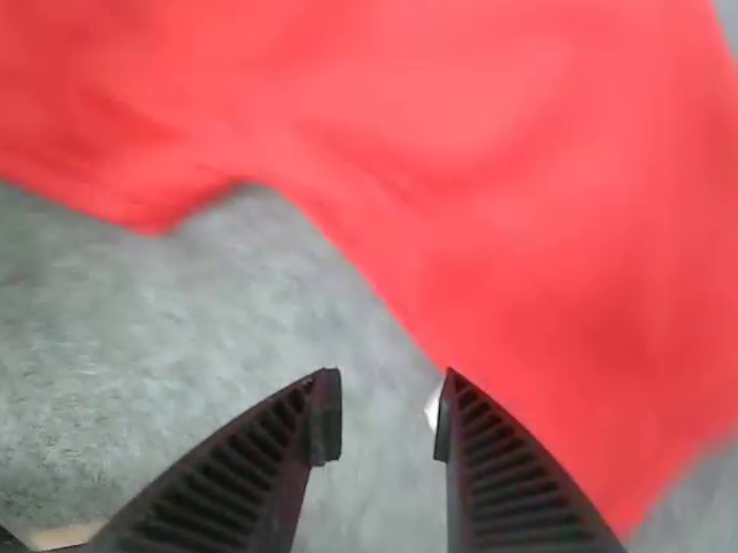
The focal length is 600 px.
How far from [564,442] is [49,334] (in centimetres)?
19.5

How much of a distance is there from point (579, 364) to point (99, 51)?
19.9 centimetres

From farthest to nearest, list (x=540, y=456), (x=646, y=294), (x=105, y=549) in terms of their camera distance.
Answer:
1. (x=646, y=294)
2. (x=540, y=456)
3. (x=105, y=549)

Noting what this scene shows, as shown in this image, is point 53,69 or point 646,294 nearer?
point 53,69

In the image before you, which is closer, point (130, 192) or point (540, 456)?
point (540, 456)

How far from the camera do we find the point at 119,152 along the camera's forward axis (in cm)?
20.1

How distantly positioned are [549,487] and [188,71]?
0.167m

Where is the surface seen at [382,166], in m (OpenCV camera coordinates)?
(0.005, -0.038, 0.207)

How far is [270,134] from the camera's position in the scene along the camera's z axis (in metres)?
0.202

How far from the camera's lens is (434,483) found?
0.235 metres

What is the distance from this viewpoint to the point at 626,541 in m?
0.247

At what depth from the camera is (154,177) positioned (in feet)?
0.667

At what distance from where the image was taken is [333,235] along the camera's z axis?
8.31 inches

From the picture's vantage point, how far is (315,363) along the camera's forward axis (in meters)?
0.221

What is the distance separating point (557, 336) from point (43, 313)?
18.5cm

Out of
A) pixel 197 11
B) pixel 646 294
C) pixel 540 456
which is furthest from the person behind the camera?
pixel 646 294

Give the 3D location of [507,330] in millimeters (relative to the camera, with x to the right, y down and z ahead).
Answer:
(52, 20, 223)

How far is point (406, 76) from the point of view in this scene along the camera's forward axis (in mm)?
200

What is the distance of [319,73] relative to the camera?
199 millimetres

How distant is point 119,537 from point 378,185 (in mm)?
149

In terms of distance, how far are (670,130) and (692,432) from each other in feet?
0.389

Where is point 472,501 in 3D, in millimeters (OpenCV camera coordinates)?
(16, 34, 90)

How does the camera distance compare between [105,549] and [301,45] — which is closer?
[105,549]
